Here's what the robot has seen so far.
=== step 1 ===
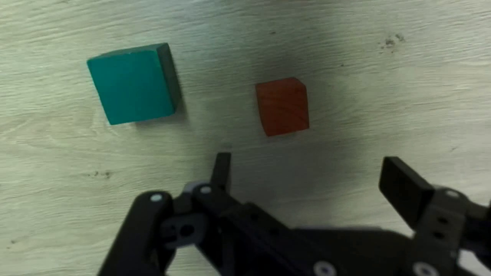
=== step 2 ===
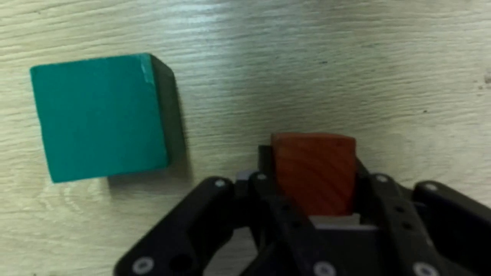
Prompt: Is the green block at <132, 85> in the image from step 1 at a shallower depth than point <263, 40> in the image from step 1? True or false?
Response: true

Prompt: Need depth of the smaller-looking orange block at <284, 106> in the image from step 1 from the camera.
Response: Close to 25.2 cm.

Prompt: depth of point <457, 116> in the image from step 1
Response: Depth: 30.6 cm.

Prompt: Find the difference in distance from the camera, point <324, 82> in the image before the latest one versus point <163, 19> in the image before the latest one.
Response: by 3.7 cm

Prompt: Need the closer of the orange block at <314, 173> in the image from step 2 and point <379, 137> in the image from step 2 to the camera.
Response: Going with the orange block at <314, 173> in the image from step 2.

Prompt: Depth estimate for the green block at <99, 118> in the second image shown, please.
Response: Its depth is about 11.8 cm.

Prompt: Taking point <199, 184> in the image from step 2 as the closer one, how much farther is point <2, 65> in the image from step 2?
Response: My estimate is 4.3 cm.

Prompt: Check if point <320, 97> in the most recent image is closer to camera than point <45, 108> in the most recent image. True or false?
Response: false

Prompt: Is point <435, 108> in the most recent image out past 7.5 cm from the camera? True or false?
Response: true

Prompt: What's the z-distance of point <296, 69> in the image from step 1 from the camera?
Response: Roughly 26.4 cm.

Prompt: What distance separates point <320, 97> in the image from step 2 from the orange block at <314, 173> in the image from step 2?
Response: ~5.9 cm

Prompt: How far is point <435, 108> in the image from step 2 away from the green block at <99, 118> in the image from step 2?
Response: roughly 19.5 cm

